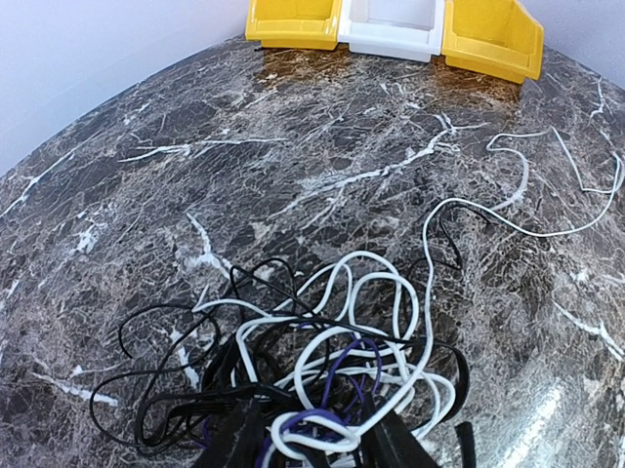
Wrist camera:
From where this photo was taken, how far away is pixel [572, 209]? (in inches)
~8.4 inches.

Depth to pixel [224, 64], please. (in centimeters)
~39.2 centimeters.

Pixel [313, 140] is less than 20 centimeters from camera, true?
No.

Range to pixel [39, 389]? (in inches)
~6.5 inches.

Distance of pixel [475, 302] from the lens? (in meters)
~0.182 meters.

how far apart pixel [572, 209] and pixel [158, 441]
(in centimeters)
~33.6 centimeters.

